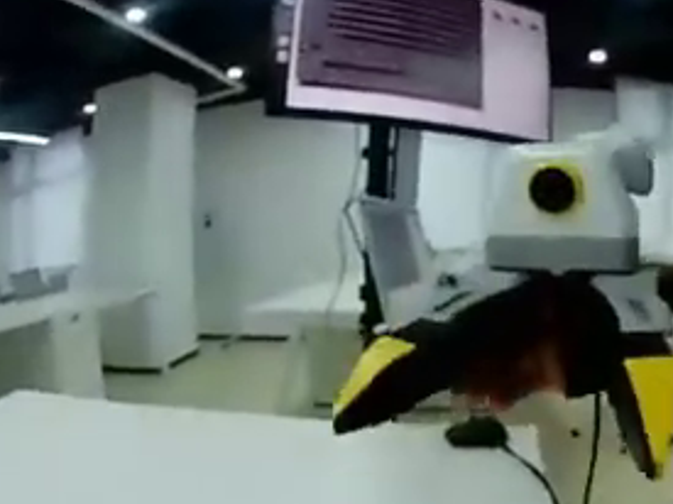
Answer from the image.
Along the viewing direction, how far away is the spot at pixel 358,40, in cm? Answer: Close to 90.7 cm.
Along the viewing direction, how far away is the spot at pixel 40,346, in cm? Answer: Close to 274.4 cm.
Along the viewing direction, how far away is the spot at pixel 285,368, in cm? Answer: Close to 416.4 cm.
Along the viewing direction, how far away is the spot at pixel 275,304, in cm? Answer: Close to 256.3 cm.
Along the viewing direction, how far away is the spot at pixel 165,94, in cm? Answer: Close to 441.6 cm.
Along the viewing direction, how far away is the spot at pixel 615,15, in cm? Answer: Close to 343.3 cm.
